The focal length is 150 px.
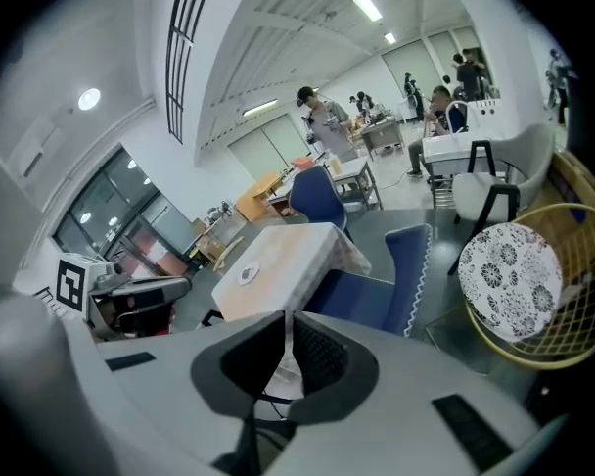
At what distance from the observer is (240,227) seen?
13.725 ft

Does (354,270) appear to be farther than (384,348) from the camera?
Yes

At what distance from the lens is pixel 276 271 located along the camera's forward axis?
2.096 ft

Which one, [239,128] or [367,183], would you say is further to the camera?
[239,128]

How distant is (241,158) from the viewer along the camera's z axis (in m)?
4.420

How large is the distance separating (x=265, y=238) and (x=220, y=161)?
174.76 inches

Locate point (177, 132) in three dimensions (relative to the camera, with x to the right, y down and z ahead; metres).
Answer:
(-3.072, -2.788, 2.667)

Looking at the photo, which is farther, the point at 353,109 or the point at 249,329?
the point at 353,109

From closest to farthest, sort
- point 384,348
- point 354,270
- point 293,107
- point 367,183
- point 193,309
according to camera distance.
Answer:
point 384,348
point 354,270
point 367,183
point 193,309
point 293,107

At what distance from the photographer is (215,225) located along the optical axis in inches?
139.32

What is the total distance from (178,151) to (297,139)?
15.072 feet

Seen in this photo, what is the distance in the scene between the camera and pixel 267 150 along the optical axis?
16.382ft

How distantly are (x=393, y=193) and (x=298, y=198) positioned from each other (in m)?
1.637

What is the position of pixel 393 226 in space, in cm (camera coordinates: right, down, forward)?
(88.4, -10.4, 123.5)

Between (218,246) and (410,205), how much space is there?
13.041 feet

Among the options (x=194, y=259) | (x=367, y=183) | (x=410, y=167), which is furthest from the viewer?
(x=194, y=259)

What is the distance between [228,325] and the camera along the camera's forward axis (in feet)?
0.242

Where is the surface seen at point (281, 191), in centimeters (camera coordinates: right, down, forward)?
(-29.1, -85.4, 262.7)

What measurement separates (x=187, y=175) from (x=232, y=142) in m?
1.846

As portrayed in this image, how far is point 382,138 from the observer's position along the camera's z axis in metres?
2.827

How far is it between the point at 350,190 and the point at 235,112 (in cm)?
354.3

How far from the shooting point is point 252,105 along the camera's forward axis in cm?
299.3

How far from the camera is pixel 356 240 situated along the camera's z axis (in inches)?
55.25
